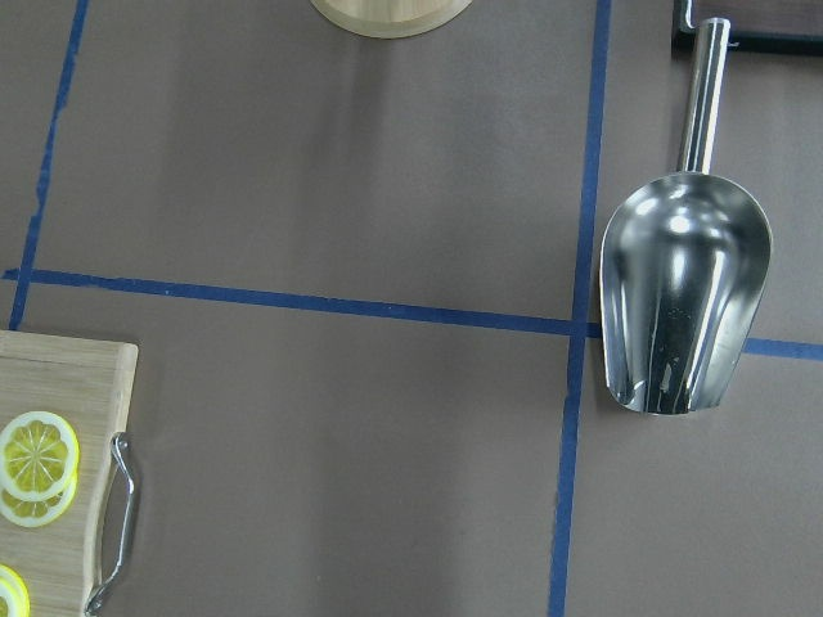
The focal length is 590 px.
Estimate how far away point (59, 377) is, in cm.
40.9
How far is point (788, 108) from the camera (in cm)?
40.1
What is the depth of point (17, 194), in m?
0.451
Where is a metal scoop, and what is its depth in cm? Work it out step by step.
Pixel: (687, 243)
Endpoints: (626, 201), (771, 237)
Size in the image = √((771 - 626)² + (237 - 201)²) = 149 px
True size ≈ 8.4 cm
Depth = focal length × true size / size in the image = 590 × 8.4 / 149 = 33.3 cm
